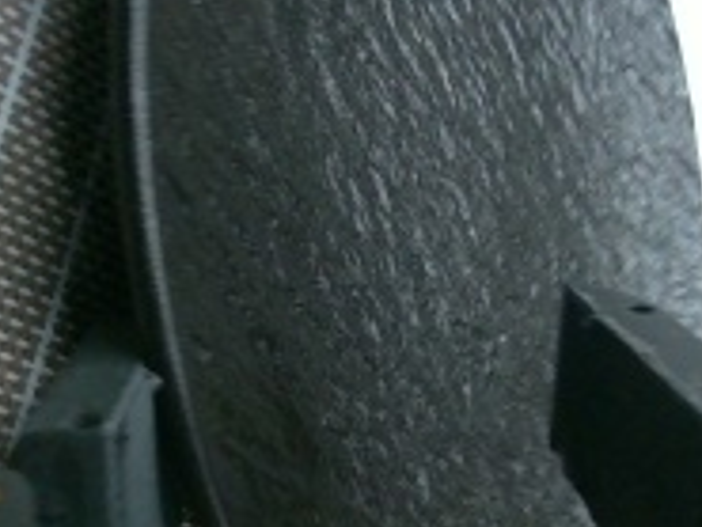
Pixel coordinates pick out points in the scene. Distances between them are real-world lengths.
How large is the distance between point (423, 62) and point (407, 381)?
5.8cm

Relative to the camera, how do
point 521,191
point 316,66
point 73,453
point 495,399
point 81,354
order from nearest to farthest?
point 73,453
point 81,354
point 316,66
point 495,399
point 521,191

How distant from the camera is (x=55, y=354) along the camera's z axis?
0.093 metres

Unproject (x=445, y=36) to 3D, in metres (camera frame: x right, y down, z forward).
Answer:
(0.018, -0.043, 0.158)

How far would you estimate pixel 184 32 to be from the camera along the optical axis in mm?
91

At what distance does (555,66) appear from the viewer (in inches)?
7.79

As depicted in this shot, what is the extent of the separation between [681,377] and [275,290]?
1.95 inches

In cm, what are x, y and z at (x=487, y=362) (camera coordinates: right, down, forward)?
(2.6, 1.9, 15.9)

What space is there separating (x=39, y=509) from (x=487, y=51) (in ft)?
0.447

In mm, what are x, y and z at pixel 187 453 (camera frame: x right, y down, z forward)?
(-14, 16, 69)

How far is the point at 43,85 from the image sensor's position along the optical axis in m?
0.096

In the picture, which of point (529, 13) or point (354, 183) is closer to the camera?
point (354, 183)

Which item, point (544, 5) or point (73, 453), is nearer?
point (73, 453)

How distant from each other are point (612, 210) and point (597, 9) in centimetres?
5.0

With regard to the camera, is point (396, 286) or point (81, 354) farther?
point (396, 286)

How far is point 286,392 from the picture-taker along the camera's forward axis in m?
0.106

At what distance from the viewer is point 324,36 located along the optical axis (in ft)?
0.403

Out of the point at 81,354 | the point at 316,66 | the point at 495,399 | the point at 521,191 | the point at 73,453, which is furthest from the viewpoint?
the point at 521,191

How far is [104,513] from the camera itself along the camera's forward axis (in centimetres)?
6.4

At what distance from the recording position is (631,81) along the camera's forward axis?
0.222 meters

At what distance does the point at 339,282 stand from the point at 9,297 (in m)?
0.049

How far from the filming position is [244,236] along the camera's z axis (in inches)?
4.00
